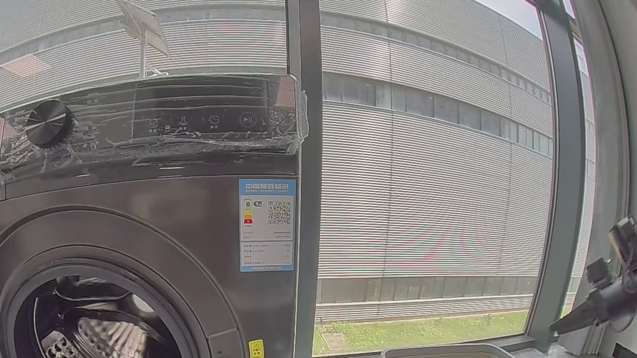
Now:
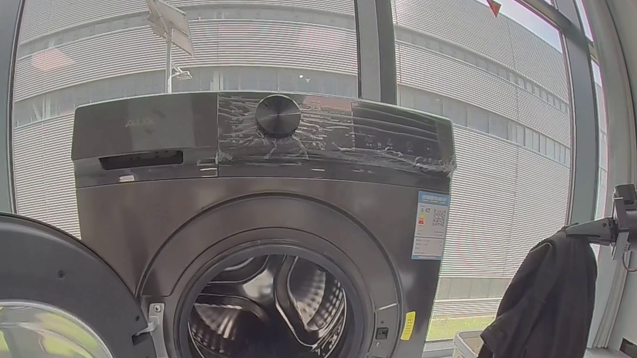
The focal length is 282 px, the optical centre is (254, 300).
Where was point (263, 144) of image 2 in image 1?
[36, 157]
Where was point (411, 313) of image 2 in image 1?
[256, 341]
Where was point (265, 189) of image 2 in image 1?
[47, 205]
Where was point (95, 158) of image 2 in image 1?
out of view
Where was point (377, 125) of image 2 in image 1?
[166, 104]
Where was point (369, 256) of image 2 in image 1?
[181, 272]
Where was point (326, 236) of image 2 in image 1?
[122, 251]
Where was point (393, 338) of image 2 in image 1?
out of view
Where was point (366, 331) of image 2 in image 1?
out of view
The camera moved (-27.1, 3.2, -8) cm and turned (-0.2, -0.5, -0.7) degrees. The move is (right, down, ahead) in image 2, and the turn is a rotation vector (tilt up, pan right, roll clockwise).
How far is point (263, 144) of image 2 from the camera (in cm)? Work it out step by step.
In image 1: (36, 157)
Lens distortion: too large to triangulate
Estimated depth ≈ 34.7 cm
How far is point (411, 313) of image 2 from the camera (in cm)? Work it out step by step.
In image 1: (256, 341)
Lens distortion: too large to triangulate
Estimated depth ≈ 46.2 cm
